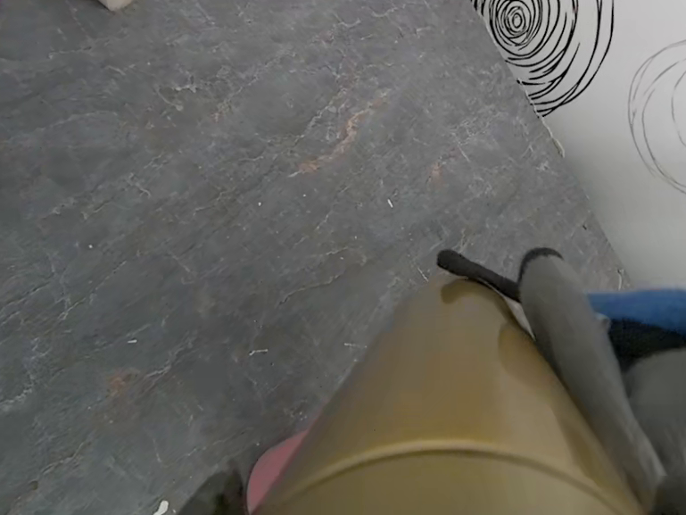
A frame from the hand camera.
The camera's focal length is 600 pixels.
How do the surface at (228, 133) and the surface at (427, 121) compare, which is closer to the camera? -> The surface at (228, 133)
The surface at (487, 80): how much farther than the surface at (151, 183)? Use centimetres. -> 28.8 cm
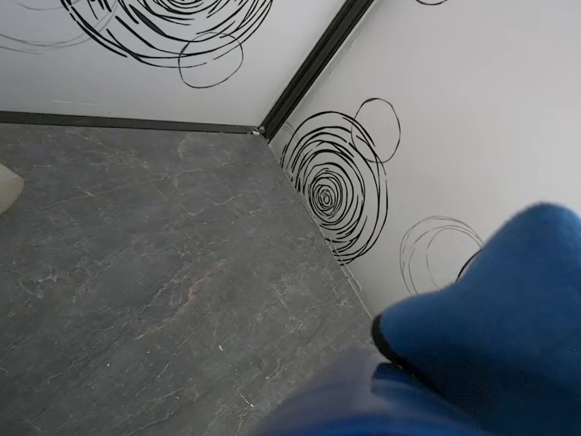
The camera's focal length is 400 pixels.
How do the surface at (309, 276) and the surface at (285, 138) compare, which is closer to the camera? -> The surface at (309, 276)
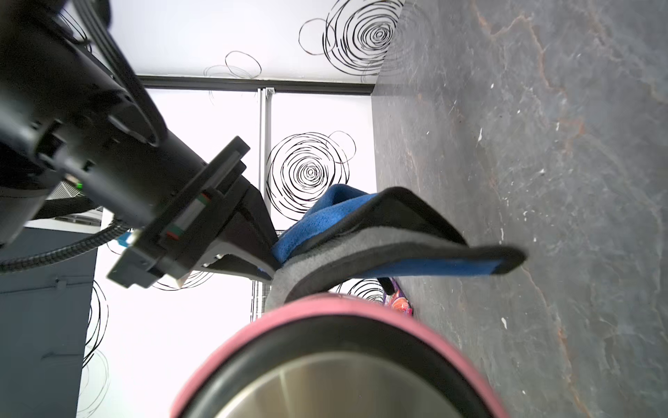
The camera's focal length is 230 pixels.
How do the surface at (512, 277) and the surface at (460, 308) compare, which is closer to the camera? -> The surface at (512, 277)
